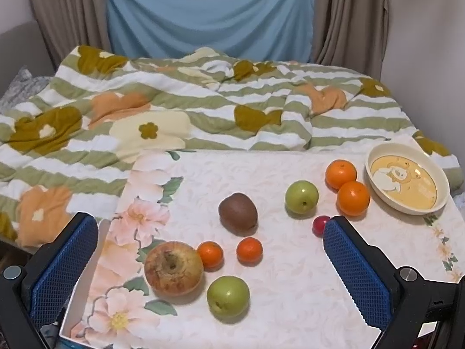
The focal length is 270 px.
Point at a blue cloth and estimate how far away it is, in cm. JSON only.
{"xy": [251, 9], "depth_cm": 149.1}
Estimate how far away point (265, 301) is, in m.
0.293
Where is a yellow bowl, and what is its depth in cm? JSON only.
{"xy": [388, 148], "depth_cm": 48.8}
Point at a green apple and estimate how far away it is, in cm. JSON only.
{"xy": [229, 294], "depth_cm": 26.4}
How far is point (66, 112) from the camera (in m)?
0.952
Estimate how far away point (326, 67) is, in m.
1.357
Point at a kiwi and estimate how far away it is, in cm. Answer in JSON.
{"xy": [236, 209], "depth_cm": 37.9}
